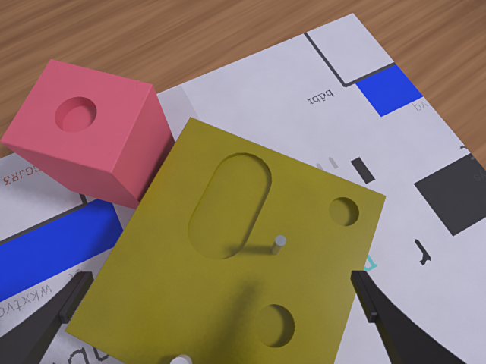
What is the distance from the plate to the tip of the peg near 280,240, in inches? about 1.2 inches
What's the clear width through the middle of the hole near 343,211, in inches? about 0.7 inches
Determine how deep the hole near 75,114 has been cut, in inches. about 0.3 inches
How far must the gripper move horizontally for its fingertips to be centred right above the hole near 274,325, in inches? about 1.3 inches
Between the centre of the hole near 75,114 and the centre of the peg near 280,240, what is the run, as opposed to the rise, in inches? about 4.9 inches
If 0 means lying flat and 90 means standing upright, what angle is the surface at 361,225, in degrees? about 0°
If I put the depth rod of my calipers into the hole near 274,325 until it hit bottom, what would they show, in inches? about 0.3 inches
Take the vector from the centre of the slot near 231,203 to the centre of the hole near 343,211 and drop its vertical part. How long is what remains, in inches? about 2.6 inches
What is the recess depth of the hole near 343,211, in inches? about 0.2 inches
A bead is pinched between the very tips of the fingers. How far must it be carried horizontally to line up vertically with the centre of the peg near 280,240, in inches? about 1.3 inches
